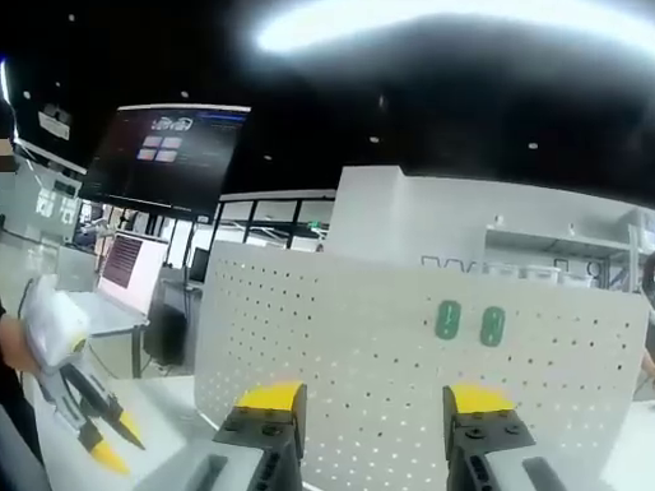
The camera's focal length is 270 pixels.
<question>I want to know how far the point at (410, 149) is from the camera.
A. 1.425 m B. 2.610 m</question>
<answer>B</answer>
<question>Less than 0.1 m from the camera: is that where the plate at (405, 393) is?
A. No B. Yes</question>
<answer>A</answer>
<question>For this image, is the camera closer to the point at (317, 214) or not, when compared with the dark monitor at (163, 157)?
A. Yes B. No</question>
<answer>B</answer>
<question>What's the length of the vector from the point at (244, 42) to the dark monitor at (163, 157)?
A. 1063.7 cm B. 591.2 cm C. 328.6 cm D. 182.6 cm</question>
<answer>D</answer>
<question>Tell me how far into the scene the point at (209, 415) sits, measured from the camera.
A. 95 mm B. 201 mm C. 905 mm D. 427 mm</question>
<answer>D</answer>
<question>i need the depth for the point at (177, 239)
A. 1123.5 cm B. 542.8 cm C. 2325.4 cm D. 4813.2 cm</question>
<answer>B</answer>
